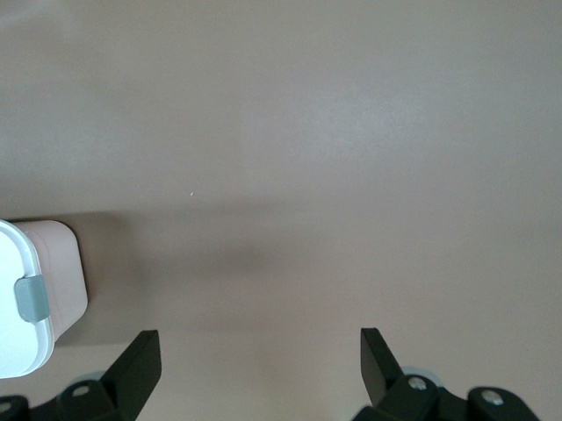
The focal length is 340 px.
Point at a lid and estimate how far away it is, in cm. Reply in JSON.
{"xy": [26, 333], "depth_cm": 48.8}
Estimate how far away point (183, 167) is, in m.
0.590
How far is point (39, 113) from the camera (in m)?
0.587
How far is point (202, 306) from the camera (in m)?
0.631
